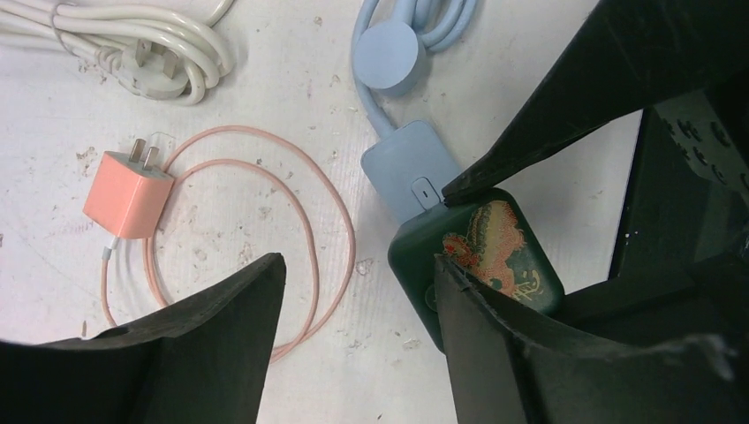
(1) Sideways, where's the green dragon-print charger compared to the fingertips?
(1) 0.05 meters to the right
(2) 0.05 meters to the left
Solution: 1
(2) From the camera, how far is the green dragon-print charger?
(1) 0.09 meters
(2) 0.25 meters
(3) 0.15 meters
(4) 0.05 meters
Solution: 3
